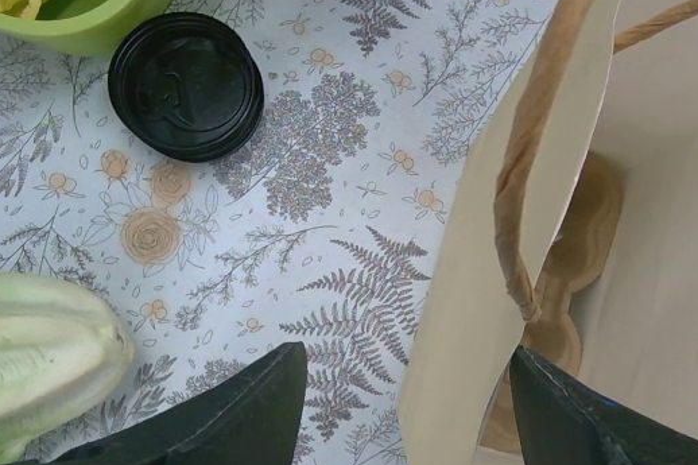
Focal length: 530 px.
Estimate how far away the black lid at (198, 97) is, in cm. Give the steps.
True size ≈ 9.7 cm
Opposite edges: (132, 31), (243, 142)
Size in the image = √((243 − 132)² + (142 − 31)²) = 157 px
Depth = focal length × true size ÷ size in the image = 530 × 9.7 ÷ 157 = 32.7 cm
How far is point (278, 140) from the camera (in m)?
0.384
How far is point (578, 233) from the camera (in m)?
0.353
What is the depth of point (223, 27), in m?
0.342
